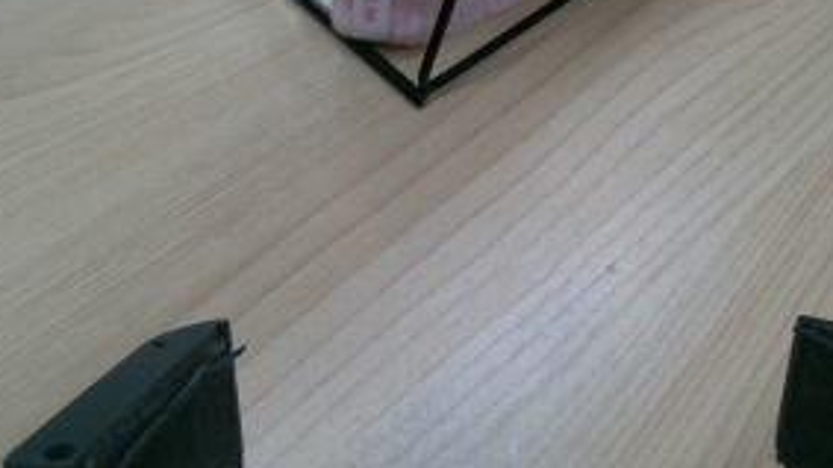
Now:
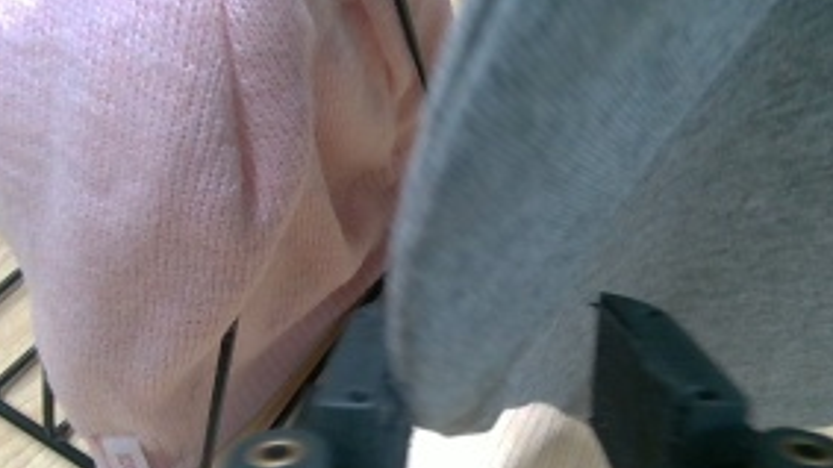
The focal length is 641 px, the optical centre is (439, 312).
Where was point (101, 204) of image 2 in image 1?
out of view
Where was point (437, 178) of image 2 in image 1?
out of view
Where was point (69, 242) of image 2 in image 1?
out of view
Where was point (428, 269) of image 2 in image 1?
out of view
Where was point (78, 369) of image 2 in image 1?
out of view
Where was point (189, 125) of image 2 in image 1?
out of view
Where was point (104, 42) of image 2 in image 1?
out of view
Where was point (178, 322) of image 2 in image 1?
out of view
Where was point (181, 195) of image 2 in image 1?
out of view
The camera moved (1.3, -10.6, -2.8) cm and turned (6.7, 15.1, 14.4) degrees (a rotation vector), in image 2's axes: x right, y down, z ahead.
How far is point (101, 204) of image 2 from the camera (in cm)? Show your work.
In image 1: out of view, so can't triangulate
Depth ≈ 12.2 cm
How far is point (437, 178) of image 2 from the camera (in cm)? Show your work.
In image 1: out of view, so can't triangulate
Depth ≈ 7.1 cm
